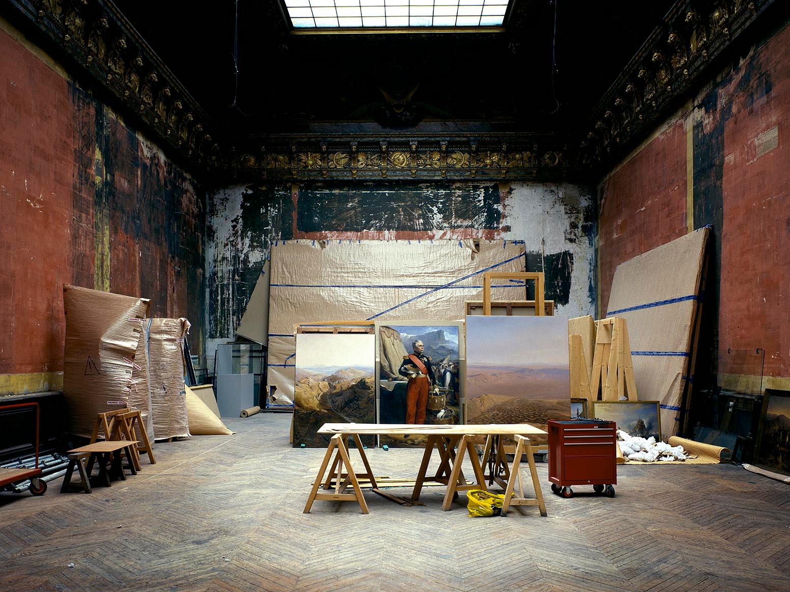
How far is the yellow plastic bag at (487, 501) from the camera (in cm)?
485.2
